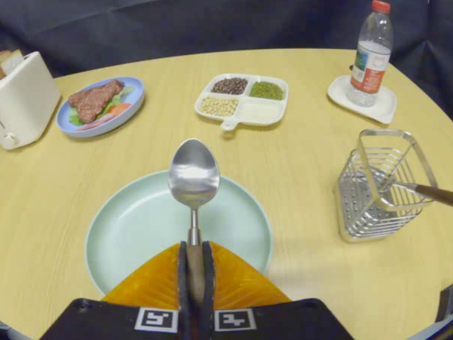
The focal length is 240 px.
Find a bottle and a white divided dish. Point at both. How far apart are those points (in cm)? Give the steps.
Bottle: at (373, 53), depth ≈ 30.2 cm
White divided dish: at (259, 112), depth ≈ 39.9 cm
Offset in the image plane ≈ 21.7 cm
Depth offset = 39.9 - 30.2 = 9.7 cm
Distance = √(offset in the image plane² + depth offset²) = √(21.7² + 9.7²) = 23.8 cm
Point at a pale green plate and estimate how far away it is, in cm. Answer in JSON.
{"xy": [142, 222], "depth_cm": 26.4}
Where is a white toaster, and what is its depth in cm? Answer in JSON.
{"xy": [14, 102], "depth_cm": 34.3}
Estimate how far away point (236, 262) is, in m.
0.113
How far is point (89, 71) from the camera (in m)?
0.662
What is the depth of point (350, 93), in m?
0.392
